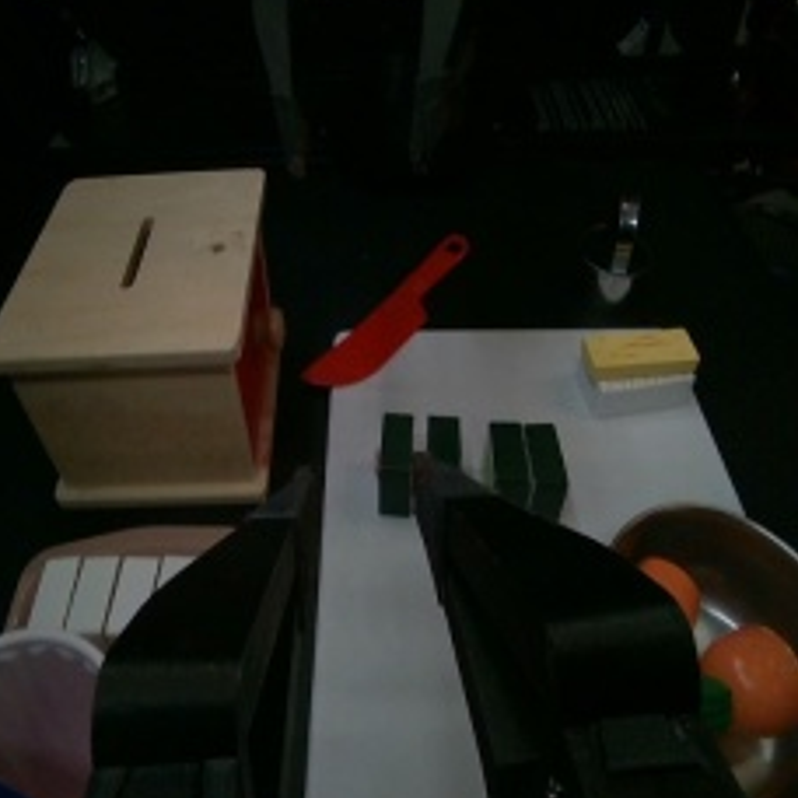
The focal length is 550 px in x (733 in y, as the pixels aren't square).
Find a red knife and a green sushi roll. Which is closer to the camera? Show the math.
Red knife: at (386, 309), depth: about 46.6 cm
Green sushi roll: at (446, 439), depth: about 34.3 cm
Comparison: 34.3 < 46.6
Closer: green sushi roll
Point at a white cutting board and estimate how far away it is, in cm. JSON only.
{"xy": [393, 624], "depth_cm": 31.9}
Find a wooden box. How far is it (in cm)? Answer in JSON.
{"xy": [145, 285], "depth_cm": 34.3}
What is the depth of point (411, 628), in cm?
31.8
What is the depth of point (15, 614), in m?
0.324
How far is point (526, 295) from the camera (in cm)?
47.3
